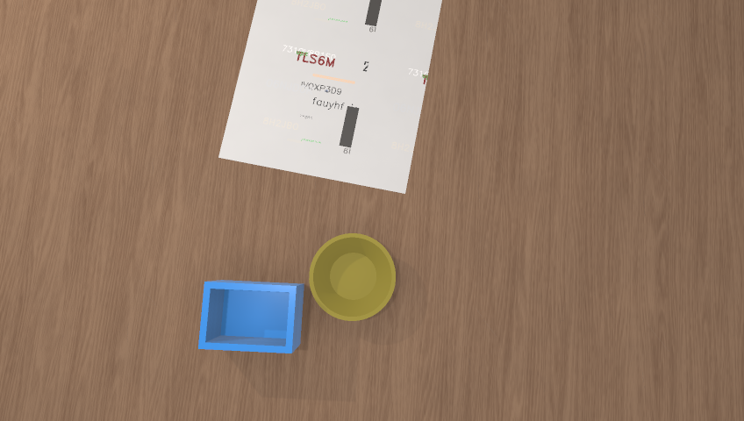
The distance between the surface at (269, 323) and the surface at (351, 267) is 10 centimeters.
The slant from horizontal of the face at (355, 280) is 0°.
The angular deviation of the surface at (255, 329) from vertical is 90°.
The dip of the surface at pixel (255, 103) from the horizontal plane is 0°.
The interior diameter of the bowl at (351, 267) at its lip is 8 centimeters.
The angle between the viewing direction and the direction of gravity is 7°.
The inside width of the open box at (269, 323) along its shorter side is 5 centimeters.
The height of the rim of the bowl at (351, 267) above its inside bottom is 2 centimeters.
